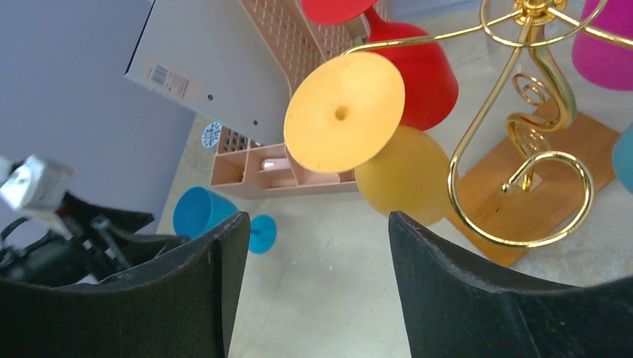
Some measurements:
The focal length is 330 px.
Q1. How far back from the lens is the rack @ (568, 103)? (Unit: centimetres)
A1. Roughly 21.2 cm from the viewpoint.

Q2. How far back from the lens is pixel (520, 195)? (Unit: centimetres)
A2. Roughly 40.9 cm from the viewpoint.

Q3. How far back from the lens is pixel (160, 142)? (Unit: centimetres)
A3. Roughly 78.5 cm from the viewpoint.

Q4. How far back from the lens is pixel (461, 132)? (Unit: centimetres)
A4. Roughly 49.2 cm from the viewpoint.

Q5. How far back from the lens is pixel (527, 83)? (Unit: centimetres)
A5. Roughly 24.1 cm from the viewpoint.

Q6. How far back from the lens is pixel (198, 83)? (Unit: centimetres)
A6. Roughly 47.2 cm from the viewpoint.

